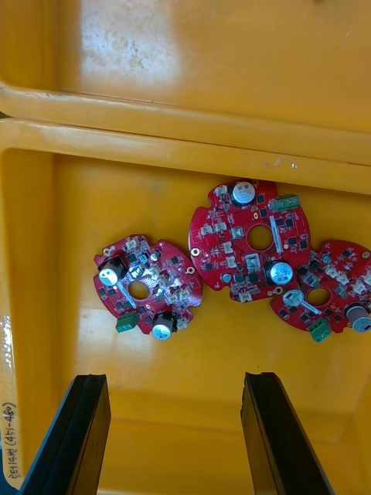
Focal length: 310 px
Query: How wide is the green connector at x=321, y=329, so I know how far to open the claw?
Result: 18 millimeters
